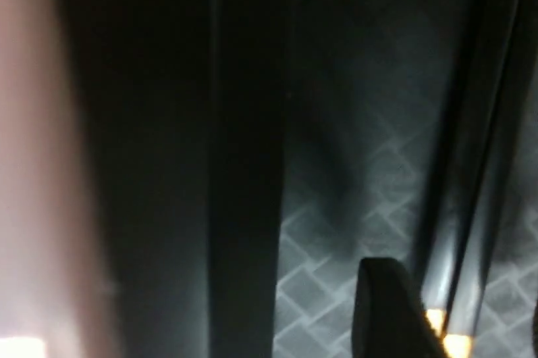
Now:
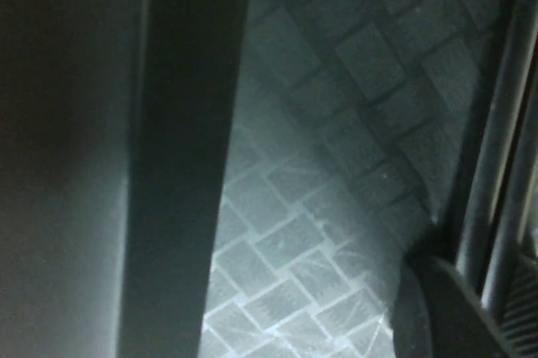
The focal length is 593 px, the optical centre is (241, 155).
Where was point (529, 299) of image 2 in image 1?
on the gripper
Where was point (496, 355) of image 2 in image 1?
on the gripper
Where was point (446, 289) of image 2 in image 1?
on the gripper
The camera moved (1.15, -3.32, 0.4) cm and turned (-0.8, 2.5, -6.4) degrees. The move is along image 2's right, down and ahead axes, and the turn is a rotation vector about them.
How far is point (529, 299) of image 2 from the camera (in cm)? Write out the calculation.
Match in image 1: it moves with the camera, so can't triangulate
Estimated depth ≈ 10.3 cm
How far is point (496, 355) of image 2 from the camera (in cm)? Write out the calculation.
Match in image 1: it moves with the camera, so can't triangulate
Estimated depth ≈ 8.5 cm
